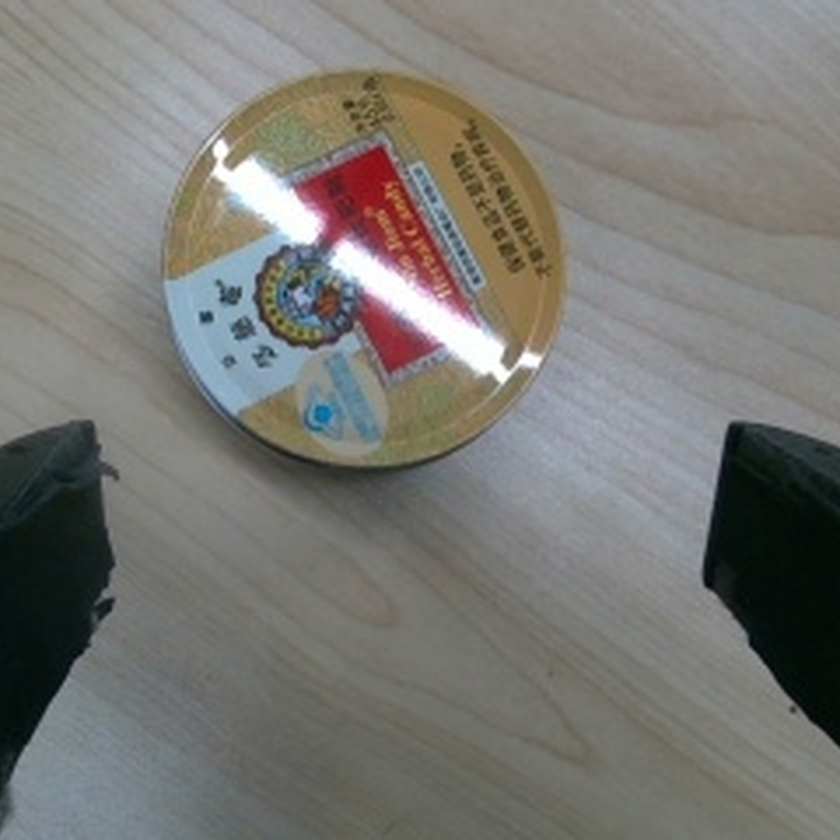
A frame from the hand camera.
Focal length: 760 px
[request] What distance separates the round candy tin from the camera in cm? Round it. Don't use digits.
[reply] thirteen centimetres
[request] Would a ruler show the round candy tin as wider than 4 centimetres?
[reply] yes
